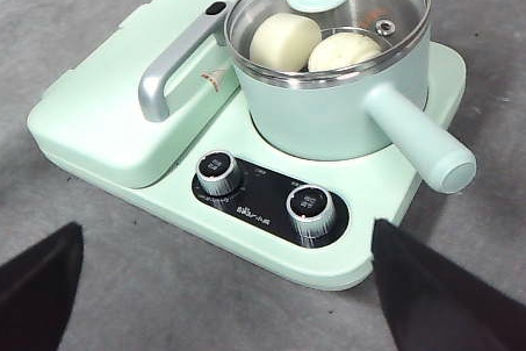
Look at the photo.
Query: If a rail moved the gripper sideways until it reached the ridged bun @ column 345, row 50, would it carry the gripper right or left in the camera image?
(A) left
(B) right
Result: B
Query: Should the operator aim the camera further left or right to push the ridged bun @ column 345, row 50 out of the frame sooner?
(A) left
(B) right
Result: A
